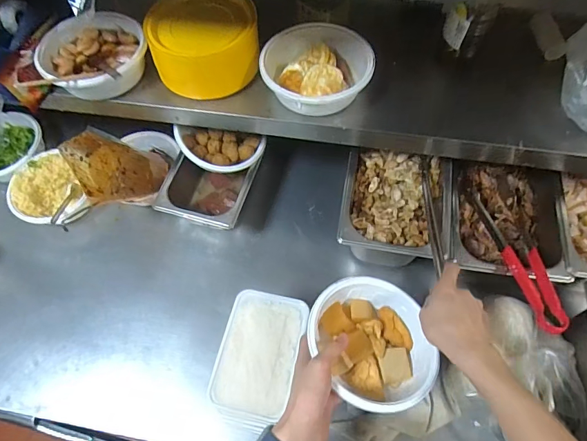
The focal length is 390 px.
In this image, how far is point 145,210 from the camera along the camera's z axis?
0.82 meters

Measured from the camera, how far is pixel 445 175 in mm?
655

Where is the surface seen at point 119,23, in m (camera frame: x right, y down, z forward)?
(-0.303, -0.343, 0.682)

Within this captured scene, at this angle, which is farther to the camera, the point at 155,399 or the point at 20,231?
the point at 20,231

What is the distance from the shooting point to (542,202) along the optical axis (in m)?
0.66

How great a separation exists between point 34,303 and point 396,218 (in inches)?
26.72

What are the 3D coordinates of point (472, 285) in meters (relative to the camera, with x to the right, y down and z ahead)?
(0.301, 0.109, 0.661)

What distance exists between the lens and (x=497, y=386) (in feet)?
1.34

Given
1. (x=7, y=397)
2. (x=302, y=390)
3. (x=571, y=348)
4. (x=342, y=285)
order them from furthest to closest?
(x=7, y=397), (x=571, y=348), (x=342, y=285), (x=302, y=390)

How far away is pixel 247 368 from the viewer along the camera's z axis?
54.2 centimetres

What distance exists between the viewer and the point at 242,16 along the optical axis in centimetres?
59.9

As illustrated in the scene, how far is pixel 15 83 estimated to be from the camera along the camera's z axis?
0.60 meters

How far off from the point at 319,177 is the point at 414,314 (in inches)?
14.25

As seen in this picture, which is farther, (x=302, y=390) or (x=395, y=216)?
(x=395, y=216)

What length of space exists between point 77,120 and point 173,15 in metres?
0.33

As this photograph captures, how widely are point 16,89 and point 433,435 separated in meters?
0.84

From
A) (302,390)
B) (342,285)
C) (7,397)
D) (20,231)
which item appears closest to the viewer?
(302,390)

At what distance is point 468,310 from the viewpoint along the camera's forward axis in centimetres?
48.1

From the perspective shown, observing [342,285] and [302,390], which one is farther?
[342,285]

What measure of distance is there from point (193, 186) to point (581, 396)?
748 millimetres

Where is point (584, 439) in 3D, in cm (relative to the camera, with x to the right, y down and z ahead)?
(41.4, 31.1, 55.7)

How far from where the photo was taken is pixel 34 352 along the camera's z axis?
2.256ft

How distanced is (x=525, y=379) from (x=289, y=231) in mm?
459
